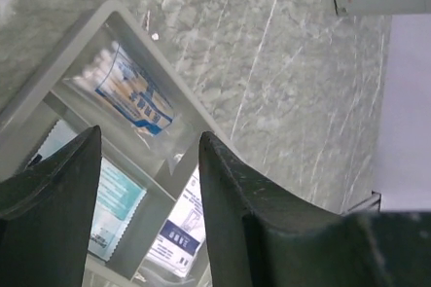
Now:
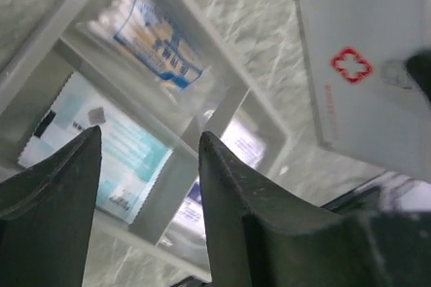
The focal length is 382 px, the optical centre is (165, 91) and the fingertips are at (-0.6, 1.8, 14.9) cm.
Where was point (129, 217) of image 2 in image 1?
[106, 254]
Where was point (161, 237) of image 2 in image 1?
[135, 274]
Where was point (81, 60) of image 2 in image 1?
[66, 109]
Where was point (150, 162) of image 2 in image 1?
[125, 202]
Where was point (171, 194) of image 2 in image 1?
[145, 231]
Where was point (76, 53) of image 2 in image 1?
[63, 102]
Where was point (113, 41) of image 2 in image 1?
[95, 93]
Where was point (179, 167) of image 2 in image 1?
[152, 207]
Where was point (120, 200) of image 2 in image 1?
[97, 238]
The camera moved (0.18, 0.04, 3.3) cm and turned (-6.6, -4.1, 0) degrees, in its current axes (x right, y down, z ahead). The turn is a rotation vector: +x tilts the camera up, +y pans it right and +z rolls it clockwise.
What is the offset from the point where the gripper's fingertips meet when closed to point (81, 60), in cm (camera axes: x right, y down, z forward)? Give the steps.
Match in image 1: (66, 109)
Lens distortion: small
Corrected for the turn = (66, 109) rotated by (6.6, 4.1, 0) degrees = (95, 65)
Parallax in x = 95 − 81 = 14 px
Pixels from centre = 95 − 165 = -70 px
Depth = (focal length × move right − pixels from centre × move ahead) / parallax = (382 × 0.18 − (-70) × 3.3) / 14 = (68.76 − (-231)) / 14 = 299.76 / 14 = 21.4 cm
Right of the camera = (x − centre x) × depth / focal length = (81 − 165) × 21.4 / 382 = -4.7 cm
Down from the camera = (y − centre y) × depth / focal length = (60 − 91) × 21.4 / 382 = -1.7 cm
From the fingertips = (right, down, depth) − fingertips = (-4.7, -1.7, 21.4) − (-0.6, 1.8, 14.9) = (-4.1, -3.5, 6.5) cm
Is that point where the fingertips would close? no
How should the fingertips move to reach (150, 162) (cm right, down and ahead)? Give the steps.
Match in image 1: (125, 202)
Lens distortion: small
Corrected for the turn = (125, 202) rotated by (6.6, 4.1, 0) degrees = (153, 155)
Parallax in y = 155 − 162 = -7 px, too small to triangulate
Depth by eye ≈ 27.1 cm
Right of the camera = (x − centre x) × depth / focal length = (150 − 165) × 27.1 / 382 = -1.1 cm
Down from the camera = (y − centre y) × depth / focal length = (162 − 91) × 27.1 / 382 = 5.0 cm
From the fingertips = (right, down, depth) − fingertips = (-1.1, 5.0, 27.1) − (-0.6, 1.8, 14.9) = (-0.5, 3.2, 12.2) cm
Is that point where the fingertips would close? no
